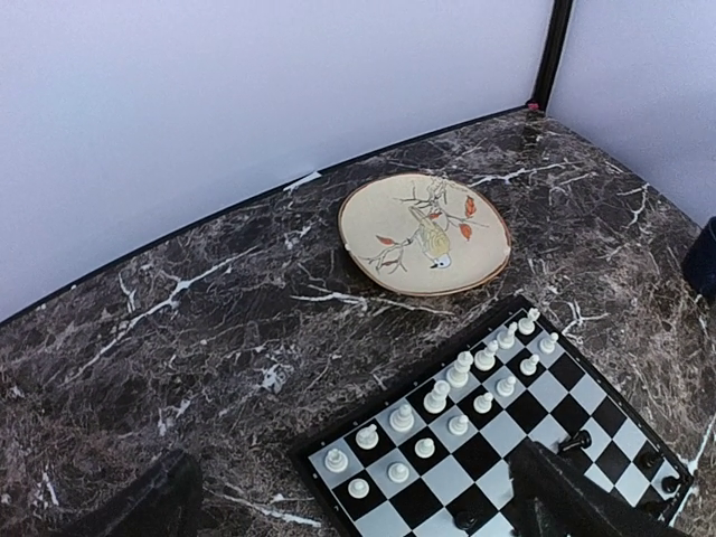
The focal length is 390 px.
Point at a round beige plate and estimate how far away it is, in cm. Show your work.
Position in the image: (421, 234)
Opposite edges: (341, 234), (509, 234)
Size in pixels = 509 − 341 = 168 px
Real size ≈ 19.7 cm
Depth = focal length × real size ÷ size in pixels = 390 × 19.7 ÷ 168 = 45.7 cm
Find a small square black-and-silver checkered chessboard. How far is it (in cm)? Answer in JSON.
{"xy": [557, 402], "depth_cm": 30.1}
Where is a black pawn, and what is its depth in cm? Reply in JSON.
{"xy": [465, 519], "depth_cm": 24.2}
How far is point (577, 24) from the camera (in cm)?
58.1
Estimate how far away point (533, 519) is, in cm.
7.7
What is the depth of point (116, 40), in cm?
29.6
